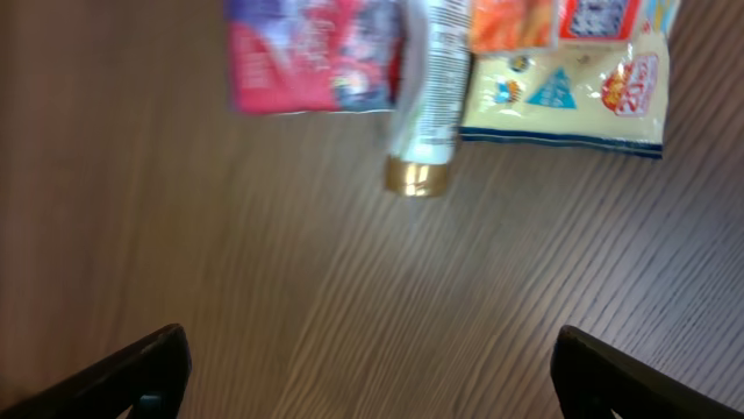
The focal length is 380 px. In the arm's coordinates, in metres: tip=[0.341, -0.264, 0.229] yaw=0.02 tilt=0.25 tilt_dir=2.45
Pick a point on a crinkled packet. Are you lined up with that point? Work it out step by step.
Crinkled packet: at (572, 97)
Going straight down, the gripper lands at: (421, 186)
Gap right in the image: about 0.098 m
Gap up in the image: about 0.065 m
Image right, in the arm's axes = (cos(yaw), sin(yaw)) = (cos(0.02), sin(0.02)) = (1.000, 0.020)
Image up, in the arm's axes = (-sin(yaw), cos(yaw)) = (-0.020, 1.000)
Move = gap right * image right + gap up * image up = 0.098 * (1.000, 0.020) + 0.065 * (-0.020, 1.000) = (0.097, 0.067) m
Goal = tip + move = (0.341, -0.264) + (0.097, 0.067) = (0.438, -0.197) m
Length of the move = sqrt(0.097^2 + 0.067^2) = 0.118 m
Lined up (within 0.02 m)? 0.118 >= 0.02, so no
